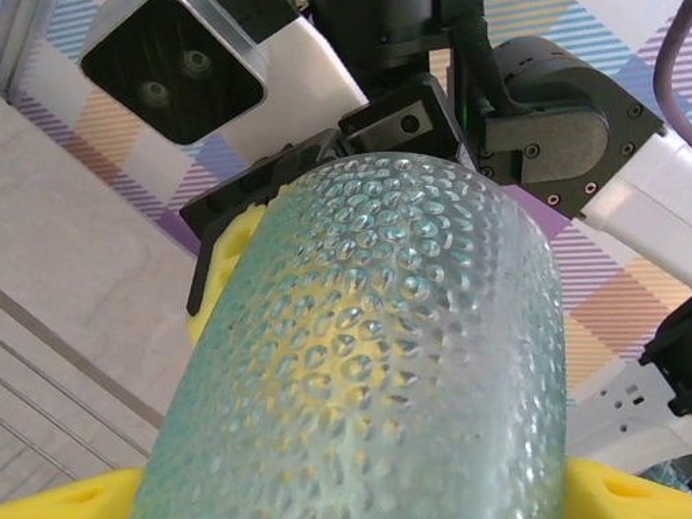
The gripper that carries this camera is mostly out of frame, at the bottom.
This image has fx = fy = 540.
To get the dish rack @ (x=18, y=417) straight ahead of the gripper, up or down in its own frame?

It's down.

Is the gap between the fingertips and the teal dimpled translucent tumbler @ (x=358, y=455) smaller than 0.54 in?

No

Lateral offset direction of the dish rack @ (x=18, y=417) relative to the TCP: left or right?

Confirmed: left.

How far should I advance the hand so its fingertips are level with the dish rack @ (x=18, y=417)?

0.278 m forward.

